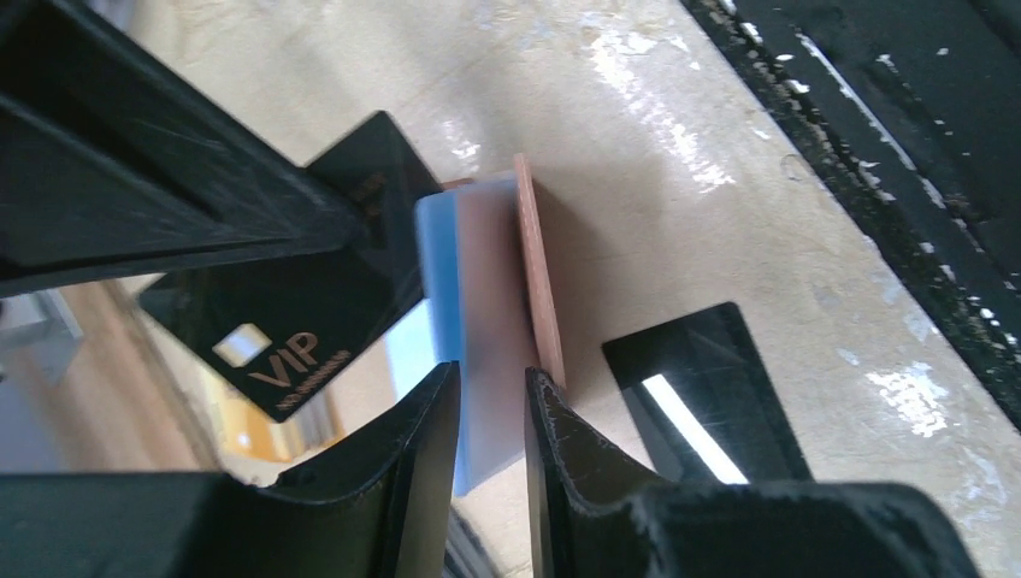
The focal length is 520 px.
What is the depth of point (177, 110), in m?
0.116
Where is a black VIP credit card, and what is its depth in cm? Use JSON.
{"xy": [278, 319], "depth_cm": 14.7}
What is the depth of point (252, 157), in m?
0.128
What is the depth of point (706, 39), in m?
0.160
